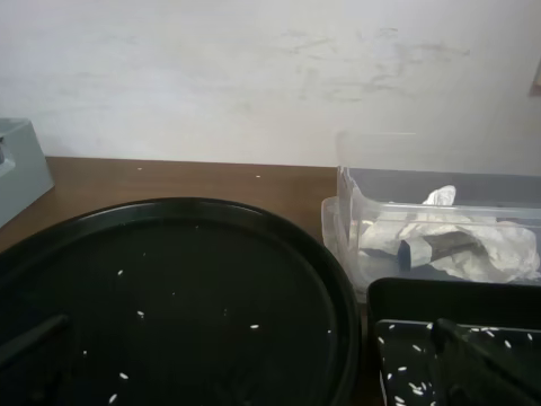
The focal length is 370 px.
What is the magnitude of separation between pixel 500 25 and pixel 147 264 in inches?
21.58

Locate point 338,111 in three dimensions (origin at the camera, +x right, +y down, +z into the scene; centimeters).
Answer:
(10.5, -14.3, 57.5)

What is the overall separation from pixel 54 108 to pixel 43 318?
431 millimetres

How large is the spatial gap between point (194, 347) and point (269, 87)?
0.407m

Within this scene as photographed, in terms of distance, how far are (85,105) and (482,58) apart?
61.6 centimetres

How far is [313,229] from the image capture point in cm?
45.8

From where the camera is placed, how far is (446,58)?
20.78 inches

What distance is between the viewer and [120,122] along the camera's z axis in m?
0.609

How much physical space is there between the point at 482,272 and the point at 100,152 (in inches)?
23.62

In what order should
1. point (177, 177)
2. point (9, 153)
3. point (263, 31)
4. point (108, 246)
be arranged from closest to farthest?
1. point (108, 246)
2. point (9, 153)
3. point (263, 31)
4. point (177, 177)

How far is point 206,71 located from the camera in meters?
0.560

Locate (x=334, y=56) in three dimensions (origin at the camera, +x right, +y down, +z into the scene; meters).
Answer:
(0.092, -0.213, 0.537)

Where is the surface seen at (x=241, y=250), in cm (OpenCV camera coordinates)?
(-3.2, 5.3, 40.4)

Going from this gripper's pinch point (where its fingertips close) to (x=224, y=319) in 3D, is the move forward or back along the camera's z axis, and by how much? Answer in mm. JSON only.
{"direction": "forward", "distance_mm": 224}

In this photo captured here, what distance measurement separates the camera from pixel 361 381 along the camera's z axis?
0.906 ft

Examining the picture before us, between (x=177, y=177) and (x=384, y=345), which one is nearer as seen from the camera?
(x=384, y=345)

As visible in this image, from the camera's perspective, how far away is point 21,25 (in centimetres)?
54.5

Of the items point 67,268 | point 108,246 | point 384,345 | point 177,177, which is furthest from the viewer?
point 177,177

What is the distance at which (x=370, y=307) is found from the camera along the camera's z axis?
1.008 ft

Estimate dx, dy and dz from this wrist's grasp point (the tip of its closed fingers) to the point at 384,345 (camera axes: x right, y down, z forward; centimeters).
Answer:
(9.8, 8.1, 20.6)

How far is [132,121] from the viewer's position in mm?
607

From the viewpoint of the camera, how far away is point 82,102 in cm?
59.7

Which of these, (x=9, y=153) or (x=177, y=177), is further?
(x=177, y=177)

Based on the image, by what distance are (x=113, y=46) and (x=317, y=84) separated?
1.051 feet

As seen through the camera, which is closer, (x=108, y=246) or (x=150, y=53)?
(x=108, y=246)

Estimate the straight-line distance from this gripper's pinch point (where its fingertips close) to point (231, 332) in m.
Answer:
0.226

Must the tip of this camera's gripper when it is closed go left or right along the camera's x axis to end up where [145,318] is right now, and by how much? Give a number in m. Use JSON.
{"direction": "left", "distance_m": 0.104}
